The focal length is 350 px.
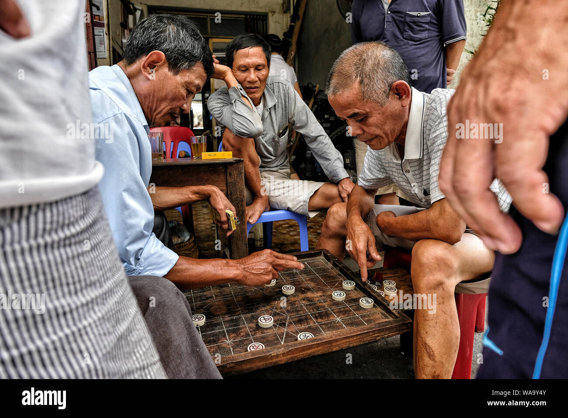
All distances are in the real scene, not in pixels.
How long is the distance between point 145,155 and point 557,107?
141 cm

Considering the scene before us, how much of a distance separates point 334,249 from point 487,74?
207cm

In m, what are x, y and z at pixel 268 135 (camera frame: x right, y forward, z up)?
(-0.15, 3.29, 0.69)

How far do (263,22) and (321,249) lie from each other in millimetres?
8790

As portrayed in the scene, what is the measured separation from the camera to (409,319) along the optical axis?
4.65 ft

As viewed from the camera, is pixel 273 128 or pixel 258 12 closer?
pixel 273 128

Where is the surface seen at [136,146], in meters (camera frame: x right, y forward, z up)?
(-0.59, 1.39, 0.25)

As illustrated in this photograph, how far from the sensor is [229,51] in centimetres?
321

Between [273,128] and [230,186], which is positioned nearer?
[230,186]

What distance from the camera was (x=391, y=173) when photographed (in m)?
2.18

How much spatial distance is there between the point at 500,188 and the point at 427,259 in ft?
1.52

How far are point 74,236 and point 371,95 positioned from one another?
5.33 ft

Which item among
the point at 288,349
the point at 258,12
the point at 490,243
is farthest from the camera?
the point at 258,12

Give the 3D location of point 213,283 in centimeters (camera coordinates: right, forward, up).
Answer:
(-33, 162, -35)

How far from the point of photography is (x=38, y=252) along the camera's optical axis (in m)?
0.44

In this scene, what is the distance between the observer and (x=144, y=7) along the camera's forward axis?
8.19m

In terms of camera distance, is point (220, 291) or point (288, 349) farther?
point (220, 291)

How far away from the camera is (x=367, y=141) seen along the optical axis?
1.97 m

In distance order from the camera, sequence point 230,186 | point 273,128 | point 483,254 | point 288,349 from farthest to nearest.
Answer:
point 273,128, point 230,186, point 483,254, point 288,349

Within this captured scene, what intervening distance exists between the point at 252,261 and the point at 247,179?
1.48 metres

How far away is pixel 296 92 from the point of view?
337 cm

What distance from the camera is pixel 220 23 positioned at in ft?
29.5

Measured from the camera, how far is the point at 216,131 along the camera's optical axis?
359 centimetres
